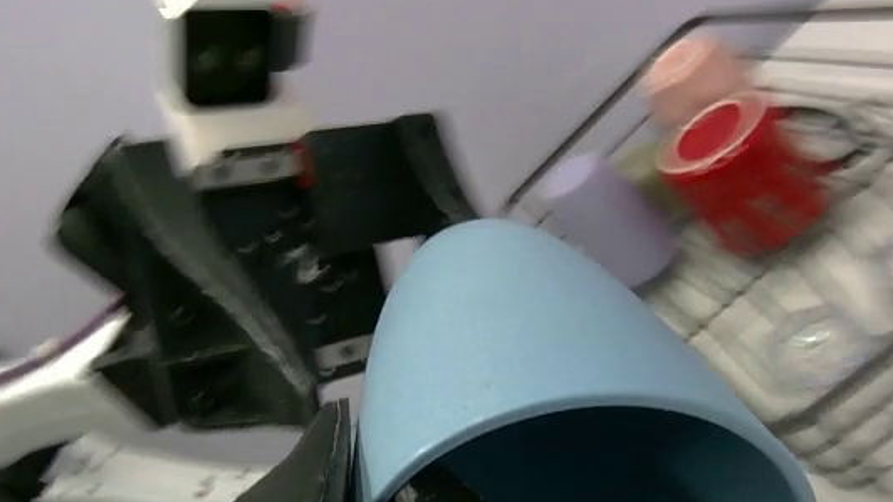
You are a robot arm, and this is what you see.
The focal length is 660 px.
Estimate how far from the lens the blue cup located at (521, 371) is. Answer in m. 0.097
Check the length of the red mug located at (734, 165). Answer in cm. 11.3
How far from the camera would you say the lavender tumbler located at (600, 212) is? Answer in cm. 53.5
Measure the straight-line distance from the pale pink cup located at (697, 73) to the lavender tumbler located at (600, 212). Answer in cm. 12.3
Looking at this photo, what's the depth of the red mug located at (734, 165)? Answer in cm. 44.2
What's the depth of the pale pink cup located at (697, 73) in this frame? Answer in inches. 19.5
